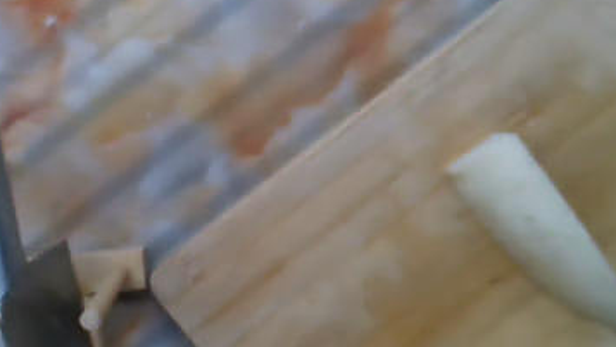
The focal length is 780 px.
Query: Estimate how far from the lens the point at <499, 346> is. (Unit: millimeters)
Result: 429 millimeters
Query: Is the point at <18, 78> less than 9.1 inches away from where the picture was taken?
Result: nope
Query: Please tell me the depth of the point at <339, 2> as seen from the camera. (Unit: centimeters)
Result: 42.2 centimeters
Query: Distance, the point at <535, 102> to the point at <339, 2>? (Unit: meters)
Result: 0.116 meters
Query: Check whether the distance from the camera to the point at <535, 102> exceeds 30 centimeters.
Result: yep
